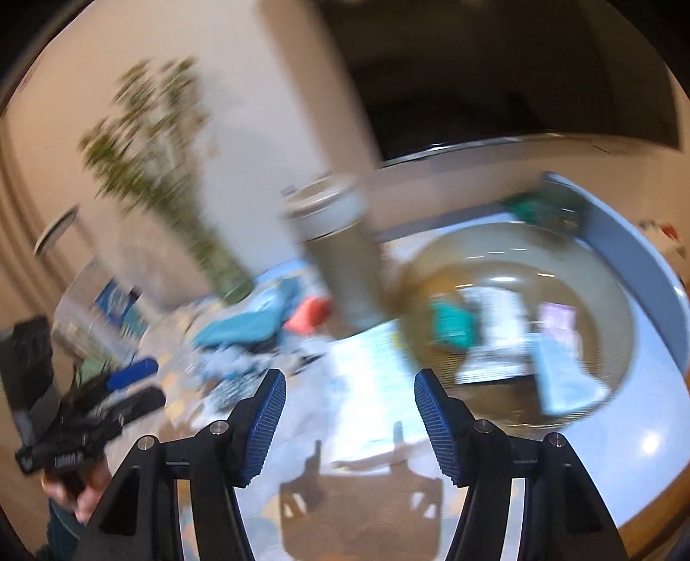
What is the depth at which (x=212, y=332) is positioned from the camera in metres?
0.358

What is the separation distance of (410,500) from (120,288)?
0.852 meters

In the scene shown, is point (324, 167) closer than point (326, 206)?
No

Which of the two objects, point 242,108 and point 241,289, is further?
point 241,289

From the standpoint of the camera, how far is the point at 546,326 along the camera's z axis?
0.773ft

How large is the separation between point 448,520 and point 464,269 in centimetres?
30.2

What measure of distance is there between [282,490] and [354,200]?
29.6 centimetres

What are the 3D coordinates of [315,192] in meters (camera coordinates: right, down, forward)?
(-0.028, -0.098, 0.215)

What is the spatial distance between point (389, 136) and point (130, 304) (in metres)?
0.801

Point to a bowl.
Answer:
[613, 302]

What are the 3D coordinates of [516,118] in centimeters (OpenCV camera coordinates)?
(26.2, -29.0, 27.5)

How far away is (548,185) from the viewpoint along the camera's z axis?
0.362 m

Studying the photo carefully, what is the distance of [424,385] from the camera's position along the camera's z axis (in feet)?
0.337

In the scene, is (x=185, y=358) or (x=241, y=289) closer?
(x=185, y=358)

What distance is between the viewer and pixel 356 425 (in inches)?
10.10

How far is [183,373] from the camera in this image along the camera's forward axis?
433 millimetres

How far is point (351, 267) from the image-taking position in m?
0.240

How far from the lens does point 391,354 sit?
254mm
